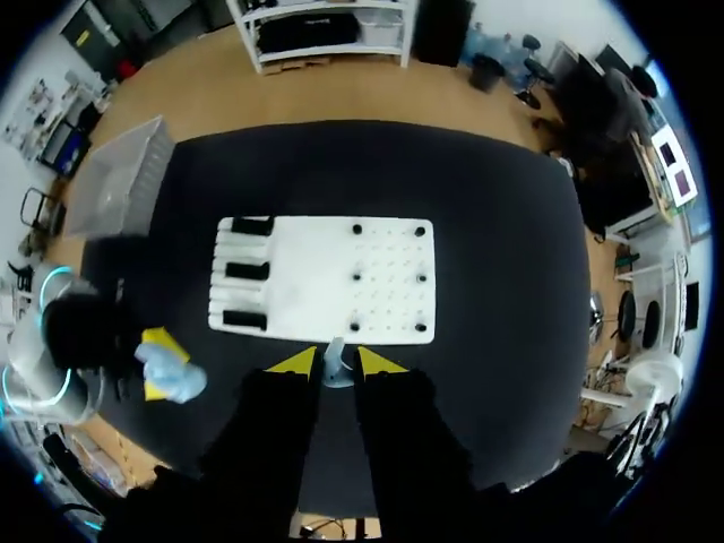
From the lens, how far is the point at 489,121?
1.185 meters

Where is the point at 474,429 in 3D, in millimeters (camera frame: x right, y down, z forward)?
(187, 242, 251)

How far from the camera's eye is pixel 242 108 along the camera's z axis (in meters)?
1.289

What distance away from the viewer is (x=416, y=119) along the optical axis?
1204 millimetres

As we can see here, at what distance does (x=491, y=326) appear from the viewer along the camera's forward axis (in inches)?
10.92

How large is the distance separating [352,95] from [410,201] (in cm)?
137.6

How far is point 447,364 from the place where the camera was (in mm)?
272

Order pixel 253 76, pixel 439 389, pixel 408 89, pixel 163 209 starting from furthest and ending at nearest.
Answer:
pixel 253 76 > pixel 408 89 > pixel 163 209 > pixel 439 389

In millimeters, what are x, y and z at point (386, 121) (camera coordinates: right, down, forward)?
(66, -235, 342)

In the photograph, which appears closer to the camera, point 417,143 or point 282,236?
point 282,236

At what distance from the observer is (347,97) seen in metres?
1.257

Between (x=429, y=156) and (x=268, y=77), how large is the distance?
177.1cm

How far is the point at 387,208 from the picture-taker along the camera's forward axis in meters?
0.311

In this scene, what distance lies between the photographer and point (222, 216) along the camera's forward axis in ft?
1.051

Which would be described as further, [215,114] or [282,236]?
[215,114]

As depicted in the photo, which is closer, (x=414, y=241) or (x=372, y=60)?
(x=414, y=241)

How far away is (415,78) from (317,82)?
69.9cm

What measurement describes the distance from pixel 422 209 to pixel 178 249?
1.231ft

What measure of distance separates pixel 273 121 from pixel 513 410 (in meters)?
1.651

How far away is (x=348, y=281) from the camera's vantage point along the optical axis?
0.291m

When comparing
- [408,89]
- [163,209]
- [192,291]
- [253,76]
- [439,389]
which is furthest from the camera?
[253,76]

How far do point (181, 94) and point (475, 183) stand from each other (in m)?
2.502

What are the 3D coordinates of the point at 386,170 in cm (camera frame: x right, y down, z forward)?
(5.7, -13.4, 32.2)
